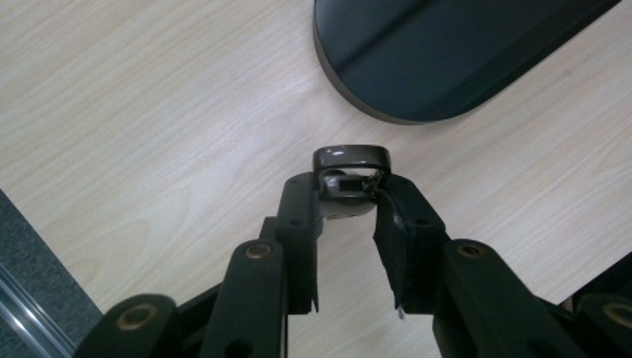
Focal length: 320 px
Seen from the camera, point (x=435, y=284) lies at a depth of 7.9 cm.
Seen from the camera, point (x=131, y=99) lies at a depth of 24.0 cm.
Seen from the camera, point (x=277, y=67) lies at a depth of 24.2 cm.
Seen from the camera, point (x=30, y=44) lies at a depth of 23.4 cm.
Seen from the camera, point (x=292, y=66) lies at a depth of 24.3 cm.
